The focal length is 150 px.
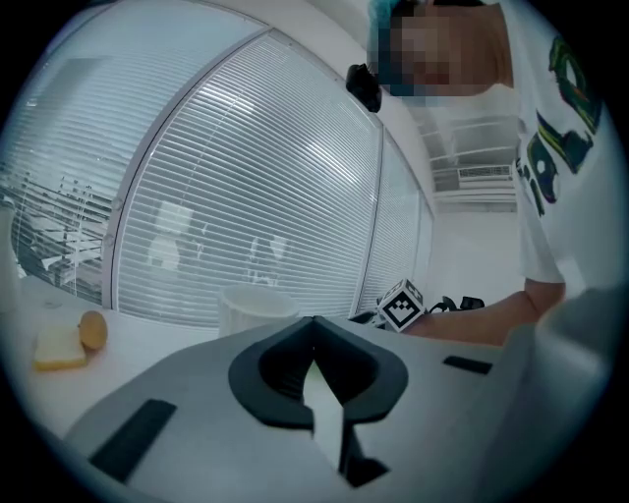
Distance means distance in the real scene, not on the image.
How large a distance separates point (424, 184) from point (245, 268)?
2.335 metres

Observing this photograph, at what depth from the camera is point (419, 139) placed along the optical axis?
163.4 centimetres

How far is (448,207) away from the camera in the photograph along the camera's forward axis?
2.205m

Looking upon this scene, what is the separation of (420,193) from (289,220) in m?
1.850

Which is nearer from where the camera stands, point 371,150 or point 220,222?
point 220,222

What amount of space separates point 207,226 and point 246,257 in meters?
0.152

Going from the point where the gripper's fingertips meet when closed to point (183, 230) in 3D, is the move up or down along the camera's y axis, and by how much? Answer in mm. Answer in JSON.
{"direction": "up", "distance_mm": 106}

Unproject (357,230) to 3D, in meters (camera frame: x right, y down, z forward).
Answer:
(0.231, -0.103, 0.784)

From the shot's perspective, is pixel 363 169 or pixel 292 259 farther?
pixel 363 169

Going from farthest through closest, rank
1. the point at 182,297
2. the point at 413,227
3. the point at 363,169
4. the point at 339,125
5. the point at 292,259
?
the point at 413,227
the point at 363,169
the point at 339,125
the point at 292,259
the point at 182,297

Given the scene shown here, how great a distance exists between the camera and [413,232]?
4.592 feet

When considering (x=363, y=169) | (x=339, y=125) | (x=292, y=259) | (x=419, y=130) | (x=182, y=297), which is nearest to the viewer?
(x=182, y=297)

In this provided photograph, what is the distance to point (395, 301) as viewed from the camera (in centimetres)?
24.8

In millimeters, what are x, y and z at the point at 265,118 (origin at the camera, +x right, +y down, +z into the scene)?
(-184, -495, 435)

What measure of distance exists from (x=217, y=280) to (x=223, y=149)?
1.351 feet

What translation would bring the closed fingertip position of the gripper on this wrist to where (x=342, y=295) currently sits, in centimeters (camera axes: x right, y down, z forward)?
(14.0, 19.1, 64.8)

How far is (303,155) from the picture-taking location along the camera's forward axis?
1.799 feet

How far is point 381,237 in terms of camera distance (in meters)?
0.956

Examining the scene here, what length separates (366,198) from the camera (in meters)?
0.817

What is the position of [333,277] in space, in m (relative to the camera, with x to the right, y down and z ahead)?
(0.092, 0.137, 0.703)

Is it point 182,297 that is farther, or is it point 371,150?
point 371,150

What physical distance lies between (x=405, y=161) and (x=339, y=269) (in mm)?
1375

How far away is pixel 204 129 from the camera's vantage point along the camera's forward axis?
32.2 centimetres

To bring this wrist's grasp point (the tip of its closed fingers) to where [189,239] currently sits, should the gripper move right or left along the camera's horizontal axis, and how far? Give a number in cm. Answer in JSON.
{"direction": "left", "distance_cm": 36.2}

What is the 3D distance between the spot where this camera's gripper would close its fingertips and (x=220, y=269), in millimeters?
418

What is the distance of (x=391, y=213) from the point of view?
3.403 feet
